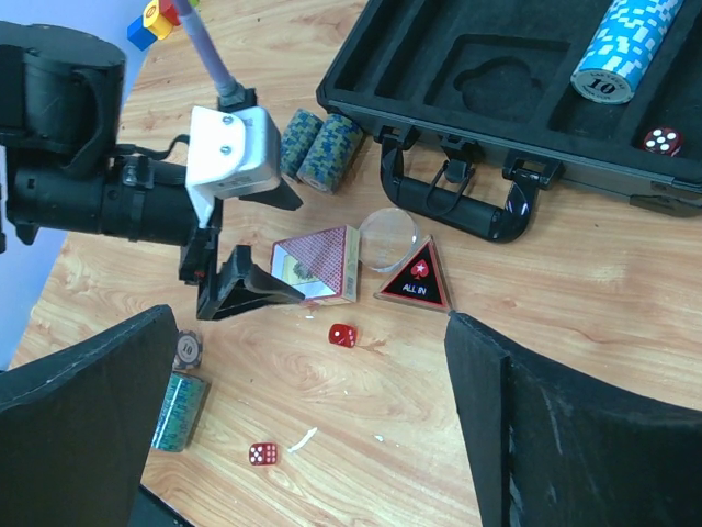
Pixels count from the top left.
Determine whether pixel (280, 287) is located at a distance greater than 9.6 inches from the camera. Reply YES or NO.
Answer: YES
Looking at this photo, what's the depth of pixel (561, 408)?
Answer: 3.0 inches, roughly.
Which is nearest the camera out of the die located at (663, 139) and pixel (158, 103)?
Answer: The nearer one is the die located at (663, 139).
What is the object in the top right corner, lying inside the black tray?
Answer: It is a roll of light blue and white poker chips marked with the number 10.
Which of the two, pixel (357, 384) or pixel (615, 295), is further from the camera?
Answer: Pixel (357, 384).
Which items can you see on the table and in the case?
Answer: I can see wrapped rolls of poker chips, red dice, a boxed deck of cards, a triangular all-in marker, a clear disc, a loose chip and an open black case.
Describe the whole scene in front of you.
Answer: A poker set is spread out on a light wood-grain surface, with an open black carrying case at the top right. Another robot arm with a black gripper reaches in from the left, close to a box of playing cards. The dark jaws of my own gripper show at the lower left and lower right.
